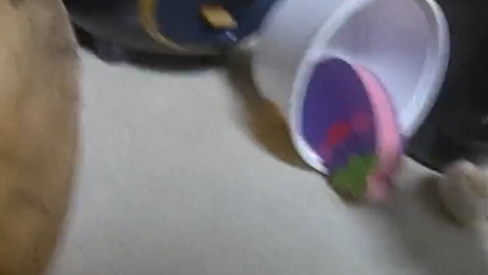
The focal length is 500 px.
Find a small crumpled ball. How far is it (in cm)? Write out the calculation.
Pixel: (464, 191)
Edge pixels: (446, 169), (483, 209)
Apparent size = √((483 − 446)² + (209 − 169)²) = 54 px
True size ≈ 4.6 cm
Distance from the camera = focal length × true size / apparent size = 500 × 4.6 / 54 = 42.6 cm
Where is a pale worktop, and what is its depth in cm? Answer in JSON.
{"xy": [198, 231], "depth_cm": 26.7}
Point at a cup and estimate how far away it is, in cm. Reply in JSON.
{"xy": [389, 40], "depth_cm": 38.6}
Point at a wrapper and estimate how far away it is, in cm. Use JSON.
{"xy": [359, 143], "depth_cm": 34.1}
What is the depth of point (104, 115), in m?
0.294
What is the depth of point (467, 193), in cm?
39.9
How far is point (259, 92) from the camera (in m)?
0.408
